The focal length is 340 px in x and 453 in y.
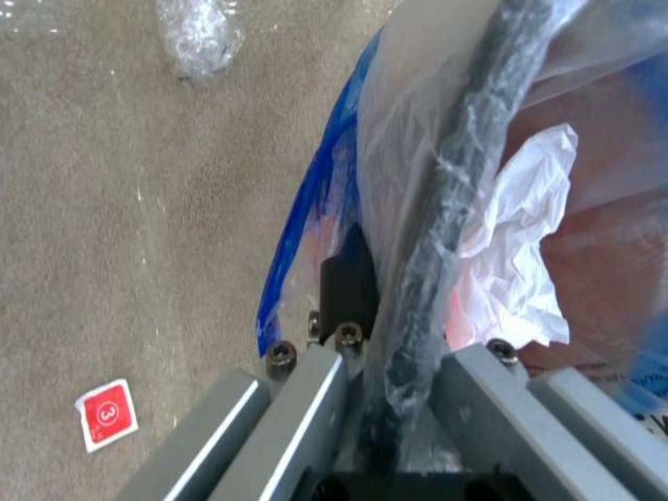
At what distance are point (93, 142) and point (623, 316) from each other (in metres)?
0.47

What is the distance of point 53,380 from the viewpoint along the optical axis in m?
0.36

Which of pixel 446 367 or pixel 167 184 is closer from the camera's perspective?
pixel 446 367

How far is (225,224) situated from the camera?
1.351 ft

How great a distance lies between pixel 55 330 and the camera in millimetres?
355

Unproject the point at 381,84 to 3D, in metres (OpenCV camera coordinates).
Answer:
(0.019, -0.050, 0.135)

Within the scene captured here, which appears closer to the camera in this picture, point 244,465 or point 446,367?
point 244,465

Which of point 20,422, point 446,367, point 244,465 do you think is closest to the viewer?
point 244,465

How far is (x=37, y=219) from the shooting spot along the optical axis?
0.35m

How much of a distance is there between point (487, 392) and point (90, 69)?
43.7cm

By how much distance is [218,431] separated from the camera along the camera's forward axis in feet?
0.25

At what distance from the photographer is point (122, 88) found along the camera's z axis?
36.7 centimetres

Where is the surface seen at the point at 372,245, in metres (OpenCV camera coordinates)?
(0.016, -0.001, 0.134)

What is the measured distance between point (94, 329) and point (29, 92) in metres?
0.19

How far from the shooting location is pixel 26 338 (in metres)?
0.35

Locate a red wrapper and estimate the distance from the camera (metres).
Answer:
[107,412], 0.373 metres

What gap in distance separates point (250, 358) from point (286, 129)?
22.4 cm

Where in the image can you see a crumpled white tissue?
[518, 257]

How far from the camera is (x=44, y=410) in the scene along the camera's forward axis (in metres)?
0.35
